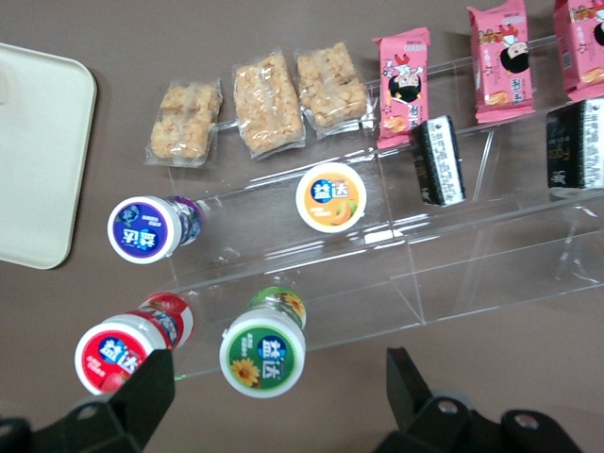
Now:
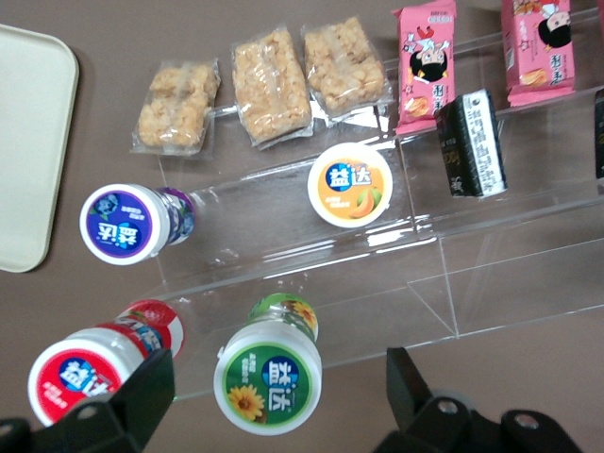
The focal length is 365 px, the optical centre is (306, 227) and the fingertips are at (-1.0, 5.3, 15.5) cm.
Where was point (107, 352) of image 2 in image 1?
[136, 333]
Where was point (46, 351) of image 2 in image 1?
[88, 332]
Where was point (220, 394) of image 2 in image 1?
[224, 365]
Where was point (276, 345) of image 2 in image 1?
[269, 327]
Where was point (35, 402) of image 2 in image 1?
[80, 371]
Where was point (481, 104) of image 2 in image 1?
[443, 127]
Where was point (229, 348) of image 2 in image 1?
[231, 330]
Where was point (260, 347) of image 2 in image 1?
[256, 329]
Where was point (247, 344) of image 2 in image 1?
[246, 327]
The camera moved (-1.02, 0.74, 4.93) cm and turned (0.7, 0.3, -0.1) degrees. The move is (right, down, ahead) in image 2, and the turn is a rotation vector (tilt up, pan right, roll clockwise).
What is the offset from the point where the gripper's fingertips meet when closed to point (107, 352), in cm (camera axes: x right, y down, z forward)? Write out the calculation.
Match in image 1: (136, 333)
Lens distortion: small
Without the rotation = (136, 333) rotated by (-0.7, -0.3, 0.1) degrees = (133, 338)
Parallax in x = 133 − 107 = 26 px
Pixels from centre = 133 − 306 = -173 px
Depth = (focal length × move right − pixels from centre × move ahead) ÷ parallax = (365 × (-1.02) − (-173) × 4.93) ÷ 26 = (-372.3 − (-852.89)) ÷ 26 = 480.59 ÷ 26 = 18.5 cm
Right of the camera = (x − centre x) × depth ÷ focal length = (107 − 306) × 18.5 ÷ 365 = -10.1 cm
Down from the camera = (y − centre y) × depth ÷ focal length = (352 − 227) × 18.5 ÷ 365 = 6.3 cm
Offset = (right, down, depth) − fingertips = (-10.1, 6.3, 18.5) − (-1.0, 5.3, 15.5) = (-9.1, 1.0, 3.0) cm
Between the fingers? no
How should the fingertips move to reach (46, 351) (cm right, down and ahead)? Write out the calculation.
Match in image 1: (88, 332)
Lens distortion: small
Without the rotation = (88, 332) rotated by (-0.7, -0.3, 0.1) degrees = (84, 337)
Parallax in x = 84 − 46 = 38 px
Pixels from centre = 84 − 306 = -222 px
Depth = (focal length × move right − pixels from centre × move ahead) ÷ parallax = (365 × (-1.02) − (-222) × 4.93) ÷ 38 = (-372.3 − (-1094.46)) ÷ 38 = 722.16 ÷ 38 = 19.0 cm
Right of the camera ≈ -13.7 cm
Down from the camera ≈ 6.5 cm
Offset = (right, down, depth) − fingertips = (-13.7, 6.5, 19.0) − (-1.0, 5.3, 15.5) = (-12.7, 1.2, 3.5) cm
Between the fingers? no
